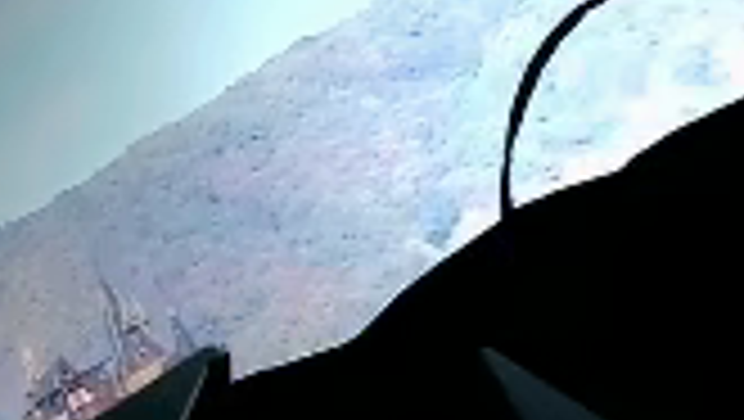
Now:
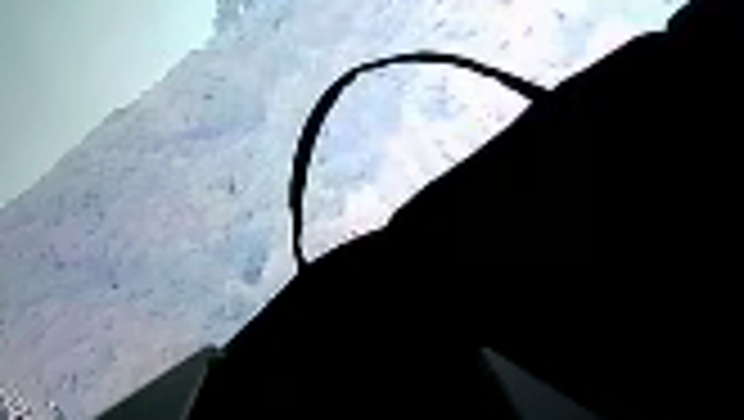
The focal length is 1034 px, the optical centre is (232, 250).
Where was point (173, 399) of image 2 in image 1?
on the gripper
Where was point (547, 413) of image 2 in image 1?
on the gripper
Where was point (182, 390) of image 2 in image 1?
on the gripper
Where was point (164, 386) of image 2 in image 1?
on the gripper
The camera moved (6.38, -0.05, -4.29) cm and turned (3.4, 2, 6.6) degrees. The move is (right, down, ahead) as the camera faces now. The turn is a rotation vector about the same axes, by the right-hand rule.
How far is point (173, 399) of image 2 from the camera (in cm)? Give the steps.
Same point in image 1: it moves with the camera, so can't triangulate
Depth by eye ≈ 14.7 cm
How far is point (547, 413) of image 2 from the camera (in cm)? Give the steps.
Same point in image 1: it moves with the camera, so can't triangulate
Depth by eye ≈ 14.1 cm
